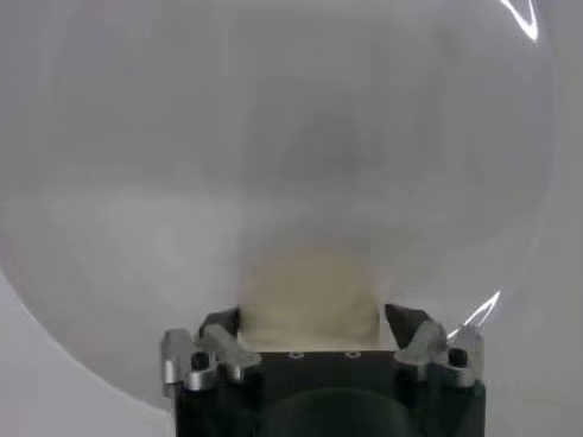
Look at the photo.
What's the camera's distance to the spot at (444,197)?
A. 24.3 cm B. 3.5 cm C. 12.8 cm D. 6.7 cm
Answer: A.
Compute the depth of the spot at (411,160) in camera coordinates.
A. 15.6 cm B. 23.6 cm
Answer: B.
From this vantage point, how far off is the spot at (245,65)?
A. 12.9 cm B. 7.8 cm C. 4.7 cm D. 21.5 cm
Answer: D.
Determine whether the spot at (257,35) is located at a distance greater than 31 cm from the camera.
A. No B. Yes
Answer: A.
